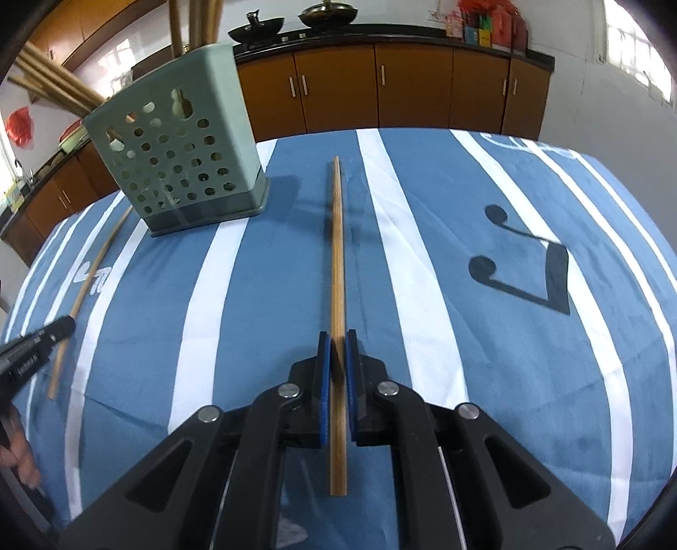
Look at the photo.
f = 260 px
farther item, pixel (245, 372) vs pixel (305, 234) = Pixel (305, 234)
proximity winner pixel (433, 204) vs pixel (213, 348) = Pixel (213, 348)
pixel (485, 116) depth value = 44.3 inches
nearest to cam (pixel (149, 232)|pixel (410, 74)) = Pixel (149, 232)
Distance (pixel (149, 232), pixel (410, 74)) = 52.5 inches
